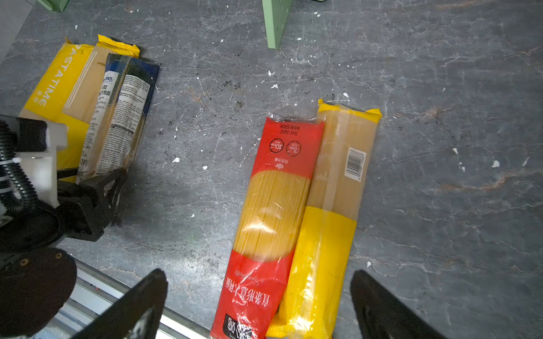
Input: Project the fingertip-to-yellow-ended pack located at (328, 235) vector onto the approach axis: how long is it? (Unit: centimetres)
Output: approx. 10.5 centimeters
Input: Report the distance the red-ended pack located at (273, 211) lies ahead of the fingertips along the gripper's heading. (Unit: centimetres)
Output: approx. 13.4 centimeters
Input: Is the red-ended pack located at (273, 211) left or right of the gripper, and by how much? (Unit: centimetres)
Output: right 1.3 centimeters
